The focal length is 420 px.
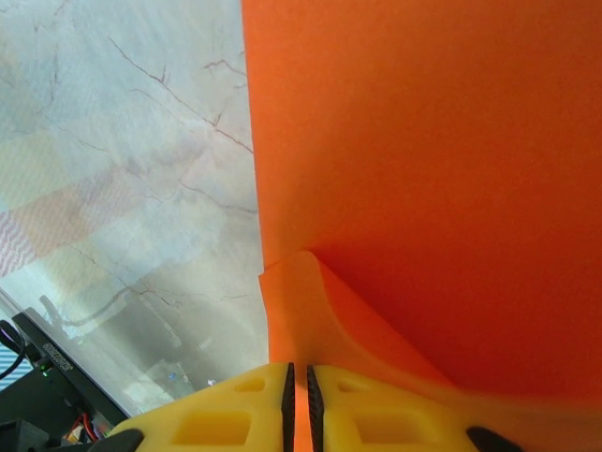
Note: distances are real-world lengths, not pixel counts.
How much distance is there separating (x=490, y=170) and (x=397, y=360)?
0.126 ft

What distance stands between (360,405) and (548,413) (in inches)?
1.07

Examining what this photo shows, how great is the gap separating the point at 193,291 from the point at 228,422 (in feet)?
0.17

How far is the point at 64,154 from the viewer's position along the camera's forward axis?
12.9 cm

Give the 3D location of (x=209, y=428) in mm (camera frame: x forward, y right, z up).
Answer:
(69, -15, -33)

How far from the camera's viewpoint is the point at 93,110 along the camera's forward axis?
0.10 meters

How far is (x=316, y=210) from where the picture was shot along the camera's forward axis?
0.225 ft

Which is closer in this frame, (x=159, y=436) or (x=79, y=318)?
(x=159, y=436)

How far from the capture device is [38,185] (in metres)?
0.16

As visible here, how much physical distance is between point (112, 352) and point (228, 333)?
0.459 feet

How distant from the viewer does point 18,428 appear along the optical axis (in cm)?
14.9

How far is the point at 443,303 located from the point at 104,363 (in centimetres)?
24.5

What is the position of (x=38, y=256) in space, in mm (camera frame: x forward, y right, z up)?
(227, -143, -16)

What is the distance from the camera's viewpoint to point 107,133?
10.3 centimetres

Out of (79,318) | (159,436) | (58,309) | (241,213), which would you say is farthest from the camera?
(58,309)

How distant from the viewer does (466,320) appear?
0.06 metres

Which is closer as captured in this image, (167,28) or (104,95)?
(167,28)

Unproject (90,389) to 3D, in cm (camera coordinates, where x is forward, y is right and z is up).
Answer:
(32.4, -16.4, -12.7)

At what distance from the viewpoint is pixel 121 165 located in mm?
107

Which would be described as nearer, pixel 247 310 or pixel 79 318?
pixel 247 310

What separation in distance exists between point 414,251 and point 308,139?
22mm

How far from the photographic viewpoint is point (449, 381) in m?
0.07

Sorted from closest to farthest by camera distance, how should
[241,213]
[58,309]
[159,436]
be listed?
[159,436] < [241,213] < [58,309]
